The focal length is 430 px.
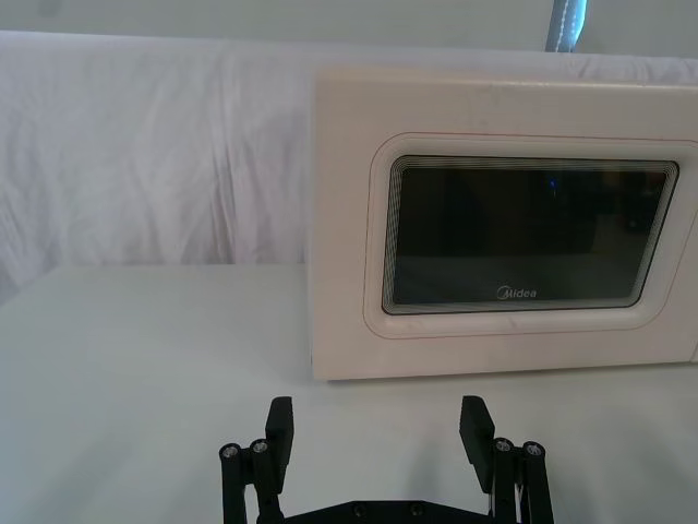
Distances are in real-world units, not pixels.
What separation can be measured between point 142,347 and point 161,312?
70 mm

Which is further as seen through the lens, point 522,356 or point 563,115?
point 522,356

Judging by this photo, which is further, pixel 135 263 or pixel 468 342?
pixel 135 263

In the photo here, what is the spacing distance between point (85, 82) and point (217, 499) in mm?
572

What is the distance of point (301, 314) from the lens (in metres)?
0.49

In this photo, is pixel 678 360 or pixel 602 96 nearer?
pixel 602 96

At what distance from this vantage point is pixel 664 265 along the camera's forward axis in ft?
1.17

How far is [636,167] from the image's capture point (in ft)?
1.05

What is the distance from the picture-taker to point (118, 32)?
2.536ft

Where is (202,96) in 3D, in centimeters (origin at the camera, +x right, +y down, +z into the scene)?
(-20.8, -23.1, 59.7)

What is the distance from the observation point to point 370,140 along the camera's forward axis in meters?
0.28

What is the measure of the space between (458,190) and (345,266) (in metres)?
0.10

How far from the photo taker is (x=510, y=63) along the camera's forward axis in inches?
24.78

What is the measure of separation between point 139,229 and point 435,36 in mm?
649

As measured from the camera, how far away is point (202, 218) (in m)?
0.66

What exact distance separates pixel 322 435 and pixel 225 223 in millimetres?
427

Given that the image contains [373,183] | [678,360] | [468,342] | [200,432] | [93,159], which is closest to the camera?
[373,183]

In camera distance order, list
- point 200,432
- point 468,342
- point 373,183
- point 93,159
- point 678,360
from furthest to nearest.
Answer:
point 93,159
point 678,360
point 468,342
point 200,432
point 373,183

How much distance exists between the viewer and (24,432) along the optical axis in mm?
314

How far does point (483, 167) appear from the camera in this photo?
0.30 meters

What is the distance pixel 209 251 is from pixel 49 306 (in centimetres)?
23.2

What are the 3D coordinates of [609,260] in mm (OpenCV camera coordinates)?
(212, -2, 353)

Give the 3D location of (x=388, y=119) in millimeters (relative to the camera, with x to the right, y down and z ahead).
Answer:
(23, -91, 274)
